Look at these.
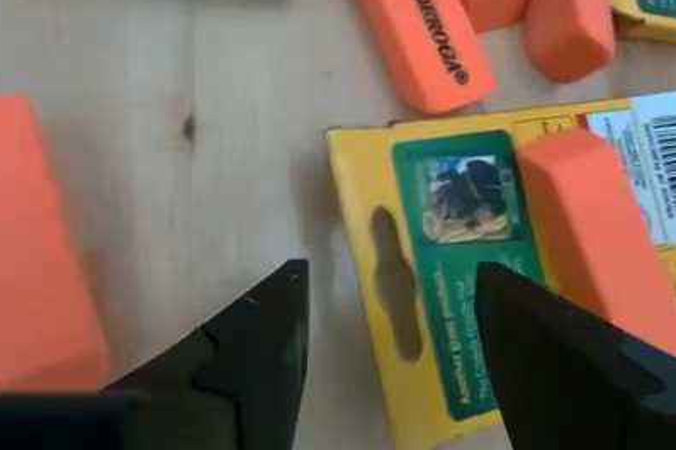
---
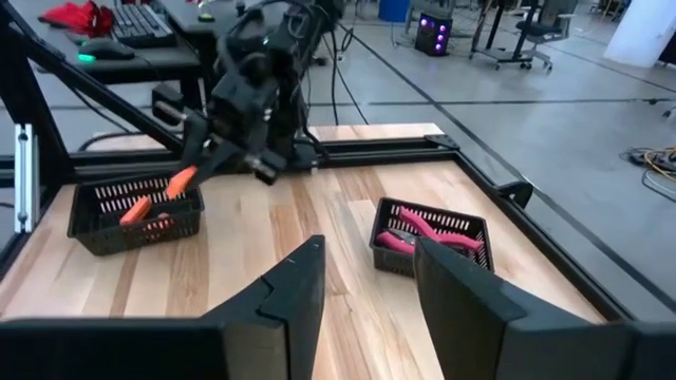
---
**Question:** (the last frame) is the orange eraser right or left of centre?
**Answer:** left

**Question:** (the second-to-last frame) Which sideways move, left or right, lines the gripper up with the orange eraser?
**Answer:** left

